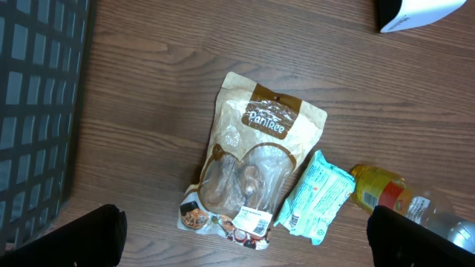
### As the wrist camera sees it, which direction, right or left, takes the gripper away from contact with the white barcode scanner?
Left.

### Which direction, left or right, must x grow across the image so that the teal packet near column 322, row 191 gets a larger x than the white barcode scanner?
Left.

### Which sideways error, left or right from the camera's view, does the gripper have when the teal packet near column 322, row 191 is the reference?
Left.

